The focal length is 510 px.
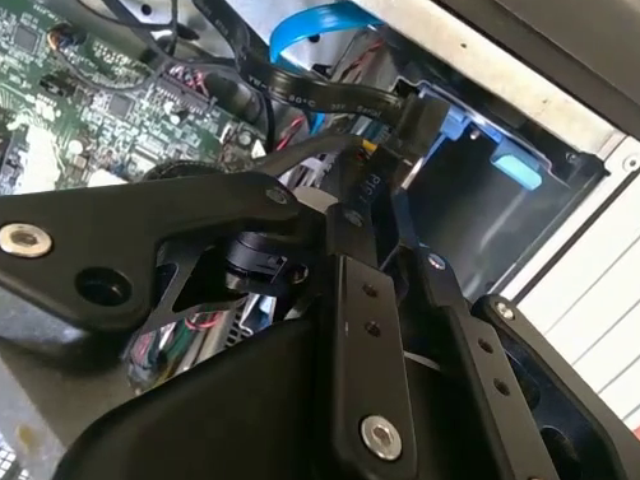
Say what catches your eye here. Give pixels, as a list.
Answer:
- black wire connector [367, 178]

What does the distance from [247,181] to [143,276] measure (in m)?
0.044

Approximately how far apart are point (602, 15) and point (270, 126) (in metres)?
0.196

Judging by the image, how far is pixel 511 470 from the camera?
69mm

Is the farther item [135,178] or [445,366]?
[135,178]

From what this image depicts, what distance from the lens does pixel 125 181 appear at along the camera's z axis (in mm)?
322

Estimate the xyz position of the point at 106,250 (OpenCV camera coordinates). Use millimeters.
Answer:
(-32, 1, 77)

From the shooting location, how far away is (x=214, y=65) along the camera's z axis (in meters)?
0.279

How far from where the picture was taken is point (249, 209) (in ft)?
0.351

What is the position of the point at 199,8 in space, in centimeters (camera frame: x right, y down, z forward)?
(-3.5, -6.8, 14.6)

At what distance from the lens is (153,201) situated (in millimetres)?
92

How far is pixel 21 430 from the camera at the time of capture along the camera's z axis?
0.219ft

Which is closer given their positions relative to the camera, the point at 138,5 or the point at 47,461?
the point at 47,461

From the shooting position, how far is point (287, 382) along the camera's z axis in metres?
0.078

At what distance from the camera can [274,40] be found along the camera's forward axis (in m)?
0.150

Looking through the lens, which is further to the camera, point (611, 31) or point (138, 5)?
point (138, 5)

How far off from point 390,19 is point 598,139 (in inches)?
2.72

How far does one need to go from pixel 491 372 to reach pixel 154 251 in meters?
0.060
